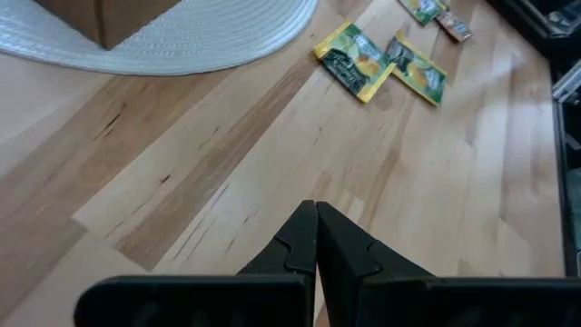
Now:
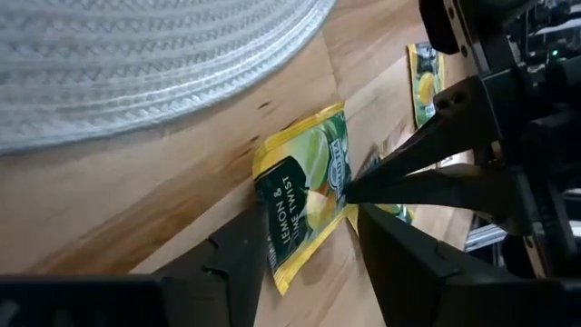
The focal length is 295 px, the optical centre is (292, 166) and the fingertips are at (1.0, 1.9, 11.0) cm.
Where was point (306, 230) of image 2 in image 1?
[364, 77]
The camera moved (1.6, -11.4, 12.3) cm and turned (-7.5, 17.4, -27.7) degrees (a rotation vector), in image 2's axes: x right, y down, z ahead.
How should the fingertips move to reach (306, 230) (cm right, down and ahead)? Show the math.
In image 1: (364, 77)
Lens distortion: small
Without the rotation = (364, 77) rotated by (7.5, -17.4, 27.7) degrees = (319, 63)
Shift in y = 63 - 230 = -167 px
Pixels from centre = 63 - 166 = -103 px
Depth = (focal length * move down - pixels from centre * move ahead) / shift = (295 * (-11.4) - (-103) * 12.3) / (-167) = (-3363 - (-1266.9)) / (-167) = -2096.1 / (-167) = 12.6 cm
Right of the camera = (x - centre x) * depth / focal length = (306 - 292) * 12.6 / 295 = 0.6 cm
Down from the camera = (y - centre y) * depth / focal length = (230 - 166) * 12.6 / 295 = 2.7 cm
Offset = (right, down, depth) - fingertips = (0.6, 2.7, 12.6) - (1.0, 1.9, 11.0) = (-0.4, 0.8, 1.6) cm
Would closing now pinch that exact spot? maybe
